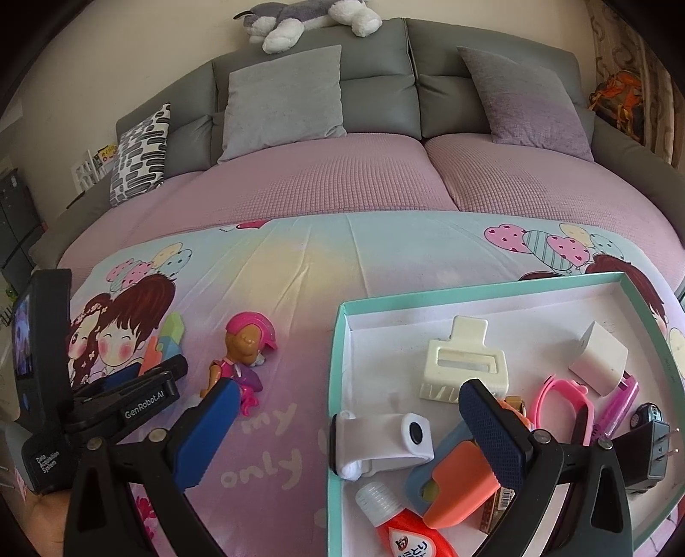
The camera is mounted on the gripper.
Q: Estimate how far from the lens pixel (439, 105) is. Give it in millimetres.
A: 631 millimetres.
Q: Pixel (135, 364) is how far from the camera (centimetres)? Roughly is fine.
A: 19 centimetres.
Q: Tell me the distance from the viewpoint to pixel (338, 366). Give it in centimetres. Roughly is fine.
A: 16 centimetres.
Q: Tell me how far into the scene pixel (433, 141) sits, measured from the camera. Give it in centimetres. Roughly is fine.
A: 68 centimetres.
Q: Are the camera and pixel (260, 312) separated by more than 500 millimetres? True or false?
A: False.
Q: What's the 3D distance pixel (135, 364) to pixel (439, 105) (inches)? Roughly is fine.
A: 38 inches.
